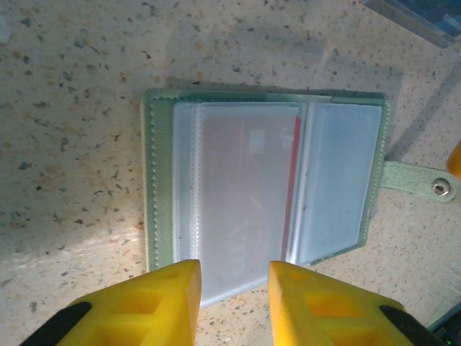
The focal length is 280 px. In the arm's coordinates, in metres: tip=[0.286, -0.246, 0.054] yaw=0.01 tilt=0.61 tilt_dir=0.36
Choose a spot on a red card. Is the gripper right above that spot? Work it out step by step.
Red card: pixel (291, 180)
Going straight down, the gripper lands at: (189, 232)
Offset right in the picture ≈ 0.055 m
Offset up in the picture ≈ 0.015 m
Picture right, in the arm's axes = (cos(yaw), sin(yaw)) = (cos(0.01), sin(0.01)) = (1.000, 0.010)
Picture up, in the arm's axes = (-sin(yaw), cos(yaw)) = (-0.010, 1.000)
Move = offset right × picture right + offset up × picture up = 0.055 × (1.000, 0.010) + 0.015 × (-0.010, 1.000) = (0.055, 0.016) m
Target = tip + move = (0.286, -0.246) + (0.055, 0.016) = (0.341, -0.230) m
Length of the move = √(0.055² + 0.016²) = 0.057 m
Lined up (within 0.02 m)? 0.057 ≥ 0.02, so no
